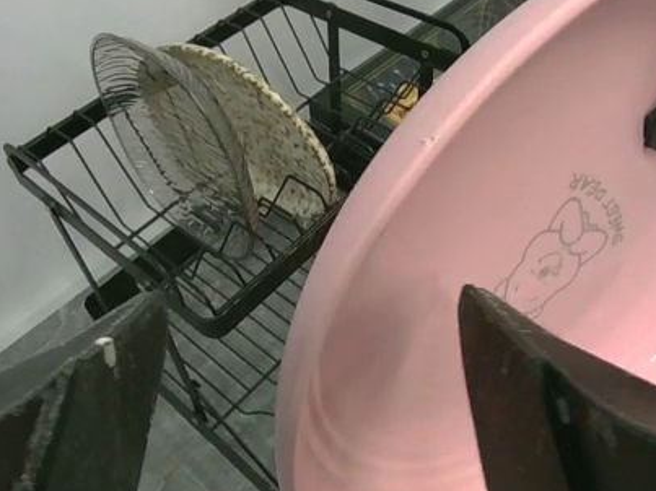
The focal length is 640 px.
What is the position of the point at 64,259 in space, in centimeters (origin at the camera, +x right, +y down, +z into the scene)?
(-27.0, 1.4, 64.8)

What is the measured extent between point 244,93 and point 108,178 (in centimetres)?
32.8

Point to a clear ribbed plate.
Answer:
(155, 126)

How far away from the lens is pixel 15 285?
618 millimetres

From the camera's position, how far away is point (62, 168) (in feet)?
1.941

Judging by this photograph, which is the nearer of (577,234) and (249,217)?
(577,234)

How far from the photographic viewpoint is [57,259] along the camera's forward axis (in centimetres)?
64.2

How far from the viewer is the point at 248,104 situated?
0.367 m

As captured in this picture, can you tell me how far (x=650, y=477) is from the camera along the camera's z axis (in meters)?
0.064

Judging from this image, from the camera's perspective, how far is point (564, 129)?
15.8 cm

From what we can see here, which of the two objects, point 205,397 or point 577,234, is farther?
point 205,397

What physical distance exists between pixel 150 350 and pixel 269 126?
0.808 feet

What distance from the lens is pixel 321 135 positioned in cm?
67.8

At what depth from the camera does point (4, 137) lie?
0.532m

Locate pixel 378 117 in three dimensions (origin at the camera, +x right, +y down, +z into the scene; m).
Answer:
(0.052, -0.134, 0.664)

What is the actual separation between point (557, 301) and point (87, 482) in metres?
0.147

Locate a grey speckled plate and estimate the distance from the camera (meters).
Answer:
[262, 132], 0.377 meters

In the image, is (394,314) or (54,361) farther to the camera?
(394,314)
